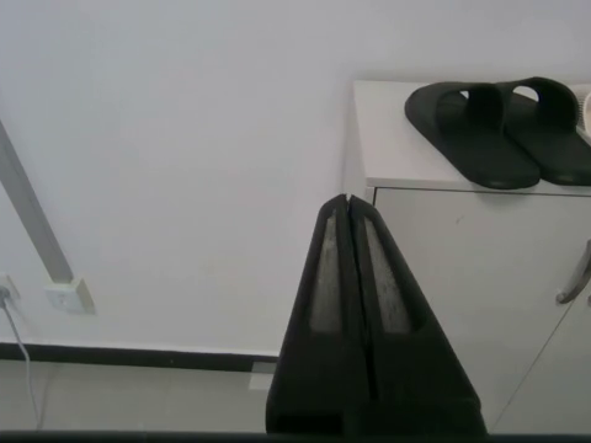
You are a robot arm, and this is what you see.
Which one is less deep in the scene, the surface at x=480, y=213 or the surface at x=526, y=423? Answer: the surface at x=480, y=213
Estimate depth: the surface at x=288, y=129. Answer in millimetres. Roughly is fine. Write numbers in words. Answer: five hundred forty millimetres
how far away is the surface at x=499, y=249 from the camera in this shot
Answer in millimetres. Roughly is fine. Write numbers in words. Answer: three hundred thirty-six millimetres
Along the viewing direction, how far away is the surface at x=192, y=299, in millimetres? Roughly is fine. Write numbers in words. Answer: seven hundred forty-four millimetres
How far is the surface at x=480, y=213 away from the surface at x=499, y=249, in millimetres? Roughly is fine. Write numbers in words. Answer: forty-seven millimetres
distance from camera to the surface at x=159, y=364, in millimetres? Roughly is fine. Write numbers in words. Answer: eight hundred fifty-six millimetres
